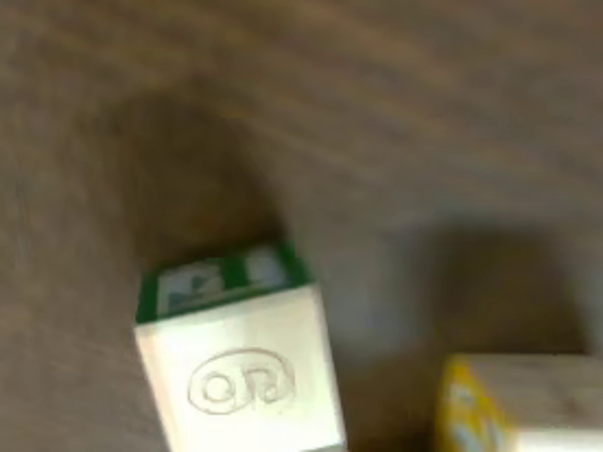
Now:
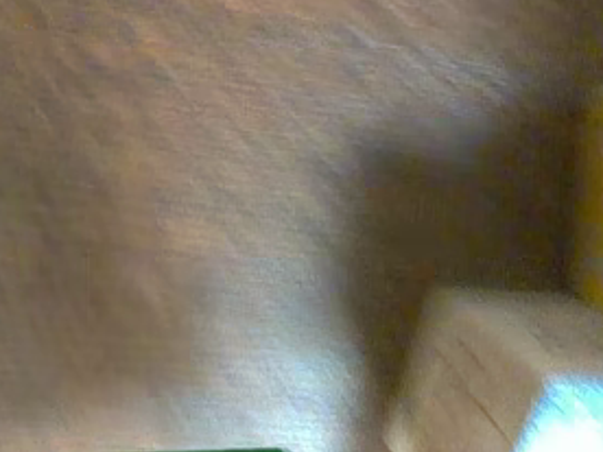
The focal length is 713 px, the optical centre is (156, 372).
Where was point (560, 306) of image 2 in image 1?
out of view
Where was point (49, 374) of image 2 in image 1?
[68, 442]
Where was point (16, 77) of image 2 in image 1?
[90, 268]
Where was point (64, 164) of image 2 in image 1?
[107, 321]
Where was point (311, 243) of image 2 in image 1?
hidden
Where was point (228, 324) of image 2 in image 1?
hidden
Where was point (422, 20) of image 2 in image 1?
[346, 289]
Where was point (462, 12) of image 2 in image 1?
[372, 289]
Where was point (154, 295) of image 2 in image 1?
[146, 410]
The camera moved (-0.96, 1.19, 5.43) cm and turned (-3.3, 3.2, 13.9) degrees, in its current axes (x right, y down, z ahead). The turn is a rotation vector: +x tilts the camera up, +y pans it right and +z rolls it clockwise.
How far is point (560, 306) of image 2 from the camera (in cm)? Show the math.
In image 1: out of view, so can't triangulate
Depth by eye ≈ 10.4 cm
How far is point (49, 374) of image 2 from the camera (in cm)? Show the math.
In image 1: (68, 442)
Lens distortion: small
With the camera's turn undone = (68, 442) rotated by (3.3, -3.2, -13.9) degrees = (43, 425)
Shift in y = 425 - 374 = 51 px
Pixels from centre = 425 - 372 = 53 px
Depth = (focal length · move down - pixels from centre · move ahead) / shift = (713 · 1.19 - 53 · 5.43) / 51 = (848.47 - 287.79) / 51 = 560.68 / 51 = 11.0 cm
